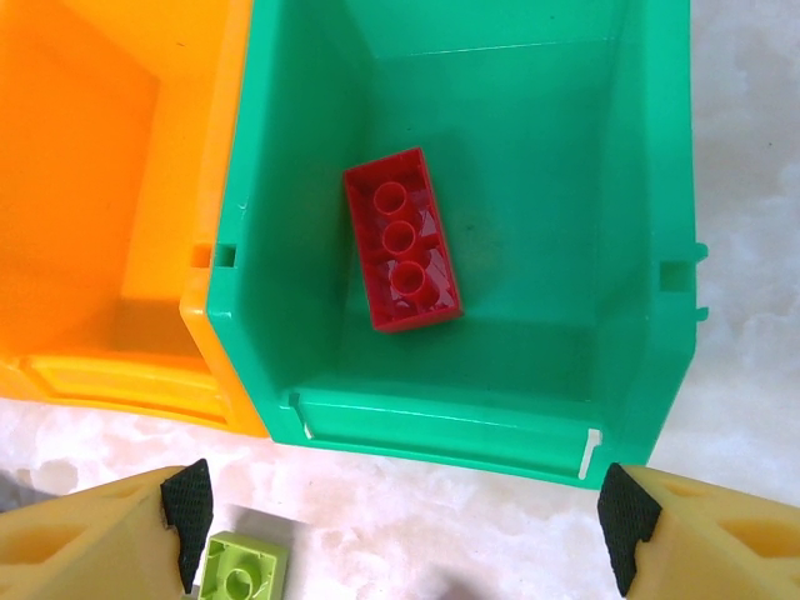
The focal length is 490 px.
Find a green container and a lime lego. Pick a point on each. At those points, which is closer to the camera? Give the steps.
Green container: at (438, 419), depth: about 15.1 cm
Lime lego: at (244, 569), depth: about 19.2 cm
Depths: 15.1 < 19.2
Answer: green container
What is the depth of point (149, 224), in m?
0.24
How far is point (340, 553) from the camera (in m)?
0.20
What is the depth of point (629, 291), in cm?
13.1
